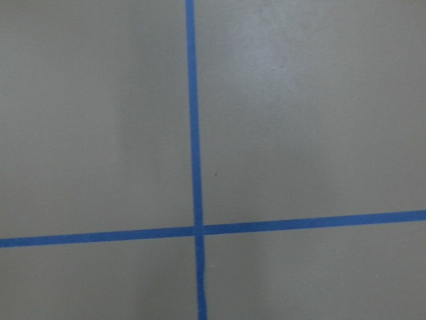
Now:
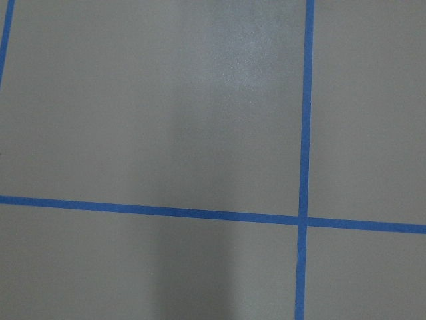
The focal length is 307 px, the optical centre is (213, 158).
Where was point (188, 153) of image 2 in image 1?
out of view
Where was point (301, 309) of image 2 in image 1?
out of view
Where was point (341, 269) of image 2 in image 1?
out of view
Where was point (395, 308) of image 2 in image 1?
out of view
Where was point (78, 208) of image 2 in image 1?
[326, 225]
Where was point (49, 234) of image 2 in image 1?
[296, 261]
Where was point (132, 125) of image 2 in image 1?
[371, 117]
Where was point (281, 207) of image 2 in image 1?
out of view
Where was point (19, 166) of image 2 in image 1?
[239, 185]
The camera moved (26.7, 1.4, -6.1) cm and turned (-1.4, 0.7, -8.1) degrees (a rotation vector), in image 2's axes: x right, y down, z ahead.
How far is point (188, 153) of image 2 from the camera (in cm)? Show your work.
Match in image 1: out of view, so can't triangulate
Depth by eye ≈ 37.4 cm
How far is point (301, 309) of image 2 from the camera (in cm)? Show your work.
Match in image 1: out of view, so can't triangulate
Depth by eye ≈ 34.4 cm
